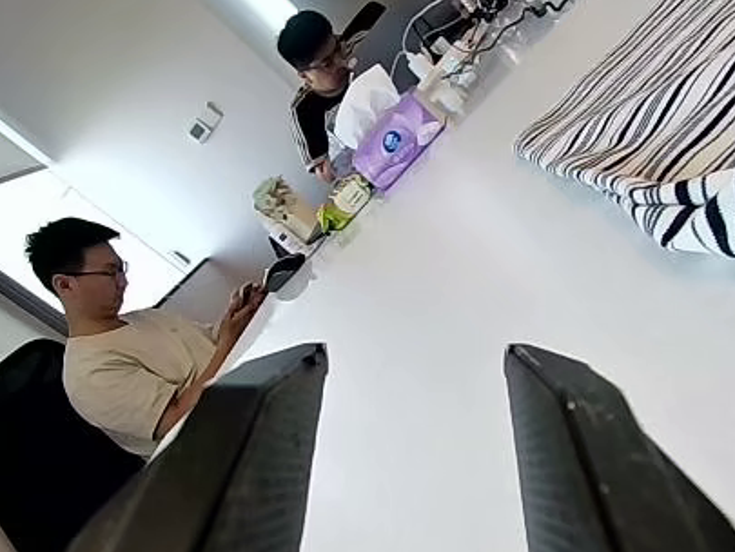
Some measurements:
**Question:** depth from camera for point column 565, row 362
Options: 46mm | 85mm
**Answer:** 85mm

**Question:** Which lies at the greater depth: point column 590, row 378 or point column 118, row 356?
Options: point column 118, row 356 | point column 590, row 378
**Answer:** point column 118, row 356

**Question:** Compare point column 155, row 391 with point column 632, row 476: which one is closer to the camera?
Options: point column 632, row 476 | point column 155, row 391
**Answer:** point column 632, row 476

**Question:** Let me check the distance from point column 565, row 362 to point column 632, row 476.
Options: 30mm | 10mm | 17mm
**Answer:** 30mm

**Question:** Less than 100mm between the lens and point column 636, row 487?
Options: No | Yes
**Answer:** Yes

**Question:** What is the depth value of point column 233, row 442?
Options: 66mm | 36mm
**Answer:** 66mm

